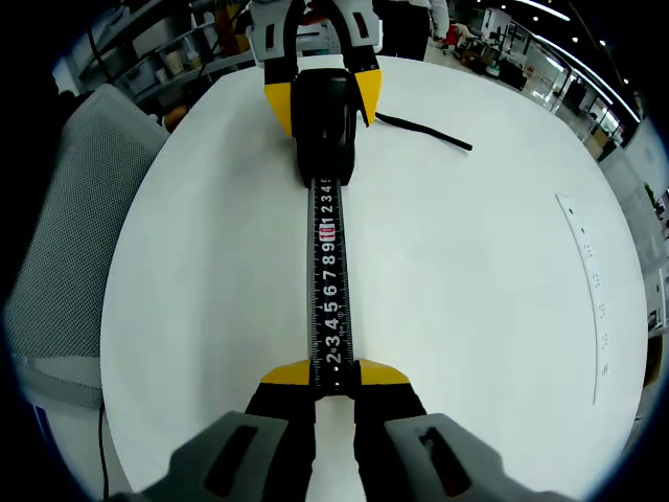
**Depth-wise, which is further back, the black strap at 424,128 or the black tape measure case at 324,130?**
The black strap lies farther out.

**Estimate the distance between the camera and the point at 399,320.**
About 13.3 centimeters from the camera.

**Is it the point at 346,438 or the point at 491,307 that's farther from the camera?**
Farther: the point at 491,307

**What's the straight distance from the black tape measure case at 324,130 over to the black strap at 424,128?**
Estimated: 14.2 centimeters.

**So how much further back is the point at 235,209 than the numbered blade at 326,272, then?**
3.4 centimeters.

